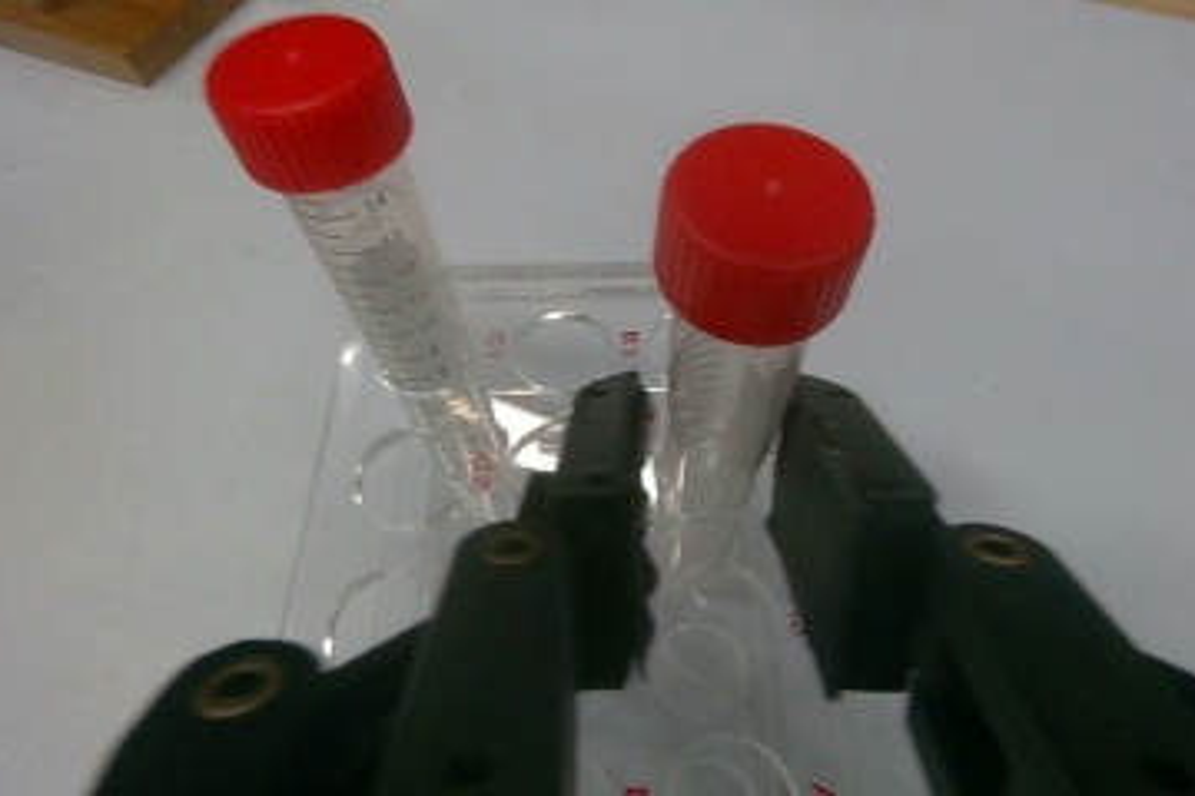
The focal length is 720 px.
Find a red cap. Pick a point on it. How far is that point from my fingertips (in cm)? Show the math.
Where the fingertips would meet: at (696, 439), depth: about 11.2 cm
Red cap: at (765, 230), depth: about 5.5 cm
Ahead = object depth - fingertip depth = 5.5 - 11.2 = -5.7 cm
Right of the fingertips: about 0.1 cm
Down from the fingertips: about -1.9 cm
Straight-line distance = sqrt(ahead^2 + right^2 + down^2) = sqrt((-5.7)^2 + 0.1^2 + (-1.9)^2) = 6.0 cm
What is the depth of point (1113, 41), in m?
0.288
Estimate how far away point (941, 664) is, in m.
0.066
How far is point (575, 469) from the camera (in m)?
0.079
